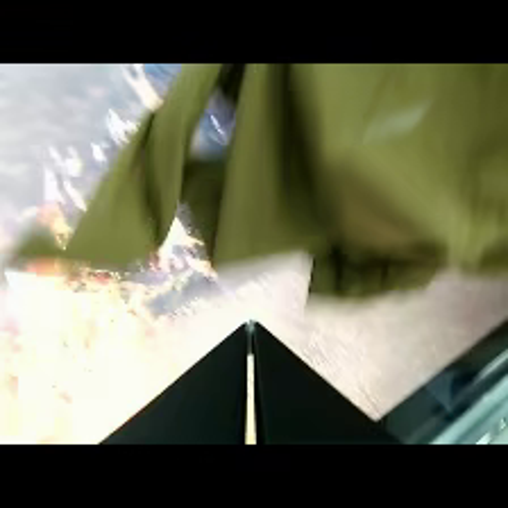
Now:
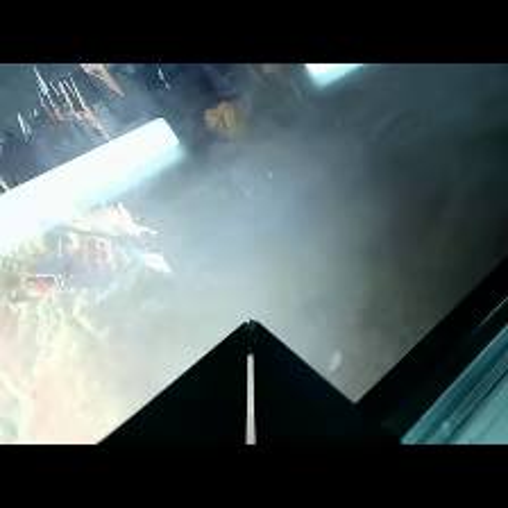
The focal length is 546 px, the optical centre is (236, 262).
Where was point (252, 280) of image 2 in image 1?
[280, 308]
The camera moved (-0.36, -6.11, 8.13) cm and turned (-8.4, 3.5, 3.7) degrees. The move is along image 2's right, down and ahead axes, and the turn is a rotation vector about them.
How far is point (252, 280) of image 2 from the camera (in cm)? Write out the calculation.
Match in image 1: (280, 308)
Lens distortion: small
Corrected for the turn = (280, 308) rotated by (8.4, -3.5, -3.7) degrees = (247, 226)
Shift in y = 226 − 280 = -54 px
Pixels from centre = 226 − 262 = -36 px
Depth = (focal length × move down − pixels from centre × move ahead) ÷ shift = (546 × (-6.11) − (-36) × 8.13) ÷ (-54) = (-3336.06 − (-292.68)) ÷ (-54) = -3043.38 ÷ (-54) = 56.4 cm
